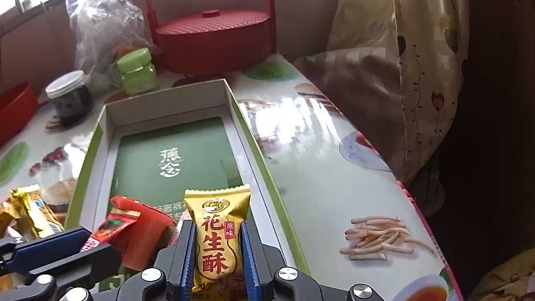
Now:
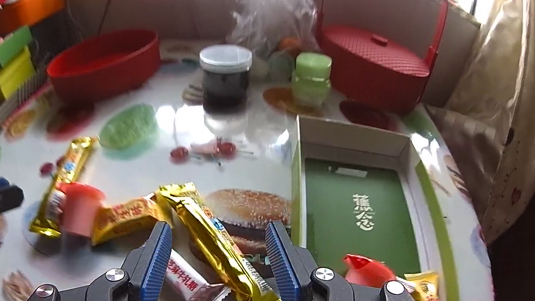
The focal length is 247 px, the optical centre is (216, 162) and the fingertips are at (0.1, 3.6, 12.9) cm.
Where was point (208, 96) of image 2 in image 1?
[62, 119]
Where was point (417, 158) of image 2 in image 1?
[231, 95]
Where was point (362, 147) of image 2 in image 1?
[181, 109]
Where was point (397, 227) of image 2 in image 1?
[212, 164]
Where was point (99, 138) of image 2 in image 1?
out of view
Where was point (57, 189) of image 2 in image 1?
out of view
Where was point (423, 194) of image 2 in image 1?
[240, 124]
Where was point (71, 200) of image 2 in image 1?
out of view
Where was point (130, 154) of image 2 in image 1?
[7, 180]
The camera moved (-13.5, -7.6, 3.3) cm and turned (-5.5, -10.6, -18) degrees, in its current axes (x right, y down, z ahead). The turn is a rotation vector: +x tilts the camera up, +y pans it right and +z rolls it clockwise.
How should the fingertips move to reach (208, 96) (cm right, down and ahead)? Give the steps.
Same point in image 1: (62, 119)
Lens distortion: too large to triangulate
Depth by eye: about 33.2 cm
Right of the camera: about -1.0 cm
Down from the camera: about -9.2 cm
Offset = (right, down, depth) - fingertips = (-1.0, -9.2, 33.2) - (0.1, 3.6, 12.9) = (-1.1, -12.8, 20.3) cm
Between the fingers? no
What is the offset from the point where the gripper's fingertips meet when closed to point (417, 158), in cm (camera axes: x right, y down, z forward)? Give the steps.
Same point in image 1: (231, 95)
Lens distortion: too large to triangulate
Depth by eye: about 20.4 cm
Right of the camera: about 22.1 cm
Down from the camera: about -0.4 cm
Offset = (right, down, depth) - fingertips = (22.1, -0.4, 20.4) - (0.1, 3.6, 12.9) = (22.0, -4.0, 7.5) cm
Between the fingers? no
